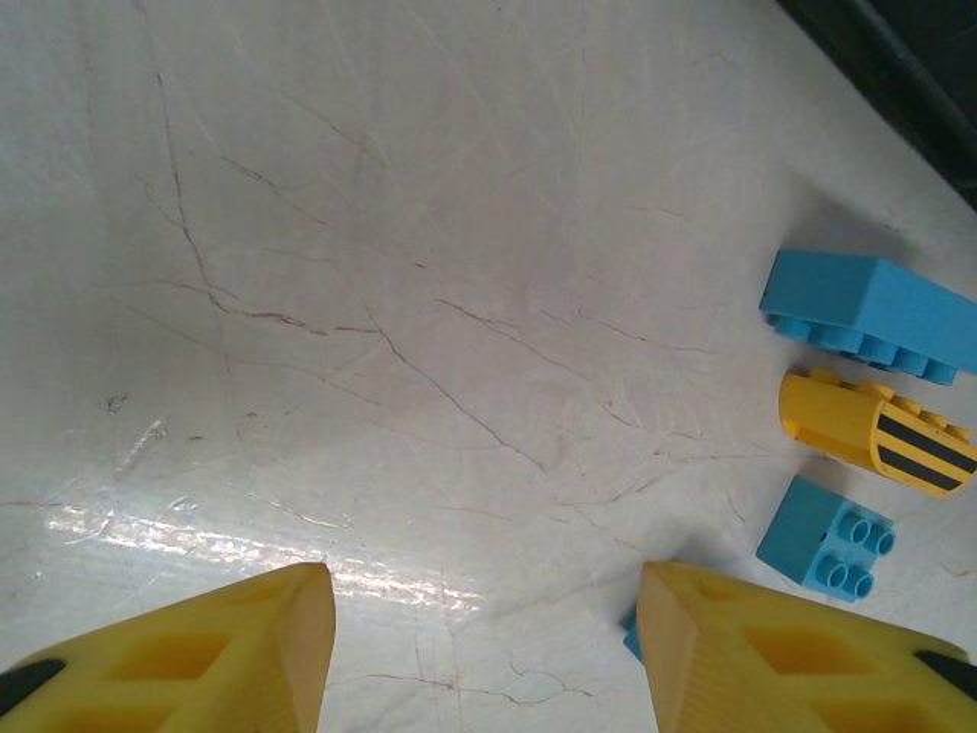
The TCP must translate sideways to align with the small blue lego seen at (x=825, y=535), by eleven centimetres right.
From the end effector fingertips to the striped yellow lego seen at (x=878, y=432) it is thirteen centimetres.
For the fingertips to be even with the small blue lego seen at (x=825, y=535), the arm must advance eight centimetres.
